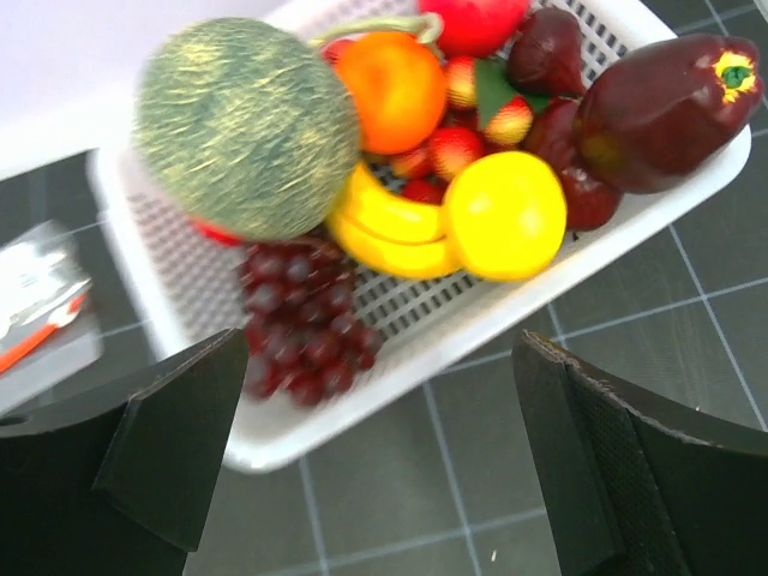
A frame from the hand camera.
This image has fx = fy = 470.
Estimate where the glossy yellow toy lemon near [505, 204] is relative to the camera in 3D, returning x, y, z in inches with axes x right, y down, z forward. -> [2.6, -1.8, 10.1]
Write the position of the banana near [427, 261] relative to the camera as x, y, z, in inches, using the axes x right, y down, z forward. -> [1.1, -0.7, 12.0]
